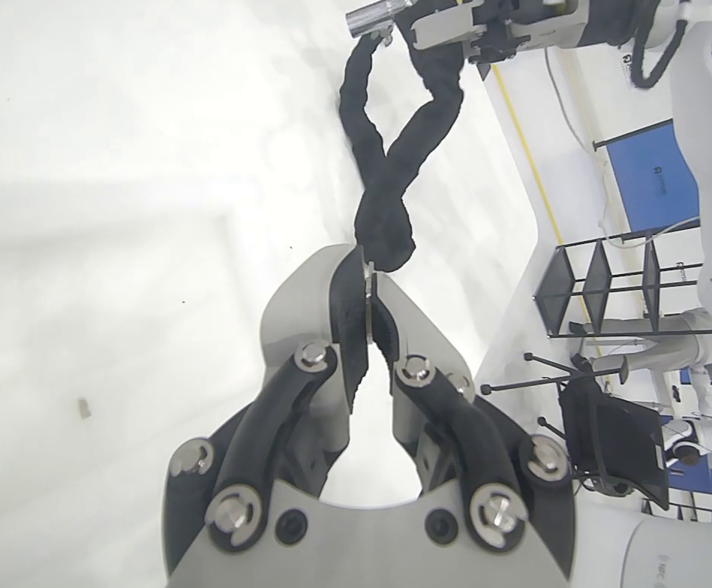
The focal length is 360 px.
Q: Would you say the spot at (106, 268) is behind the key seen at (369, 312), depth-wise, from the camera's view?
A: yes
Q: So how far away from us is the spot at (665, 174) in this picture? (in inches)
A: Estimated at 142.6 inches.
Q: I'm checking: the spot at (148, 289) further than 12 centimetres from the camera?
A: yes
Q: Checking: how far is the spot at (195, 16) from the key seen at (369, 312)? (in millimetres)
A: My estimate is 298 millimetres.
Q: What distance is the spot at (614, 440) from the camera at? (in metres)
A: Estimated at 1.591 metres.
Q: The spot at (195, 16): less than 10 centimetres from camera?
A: no
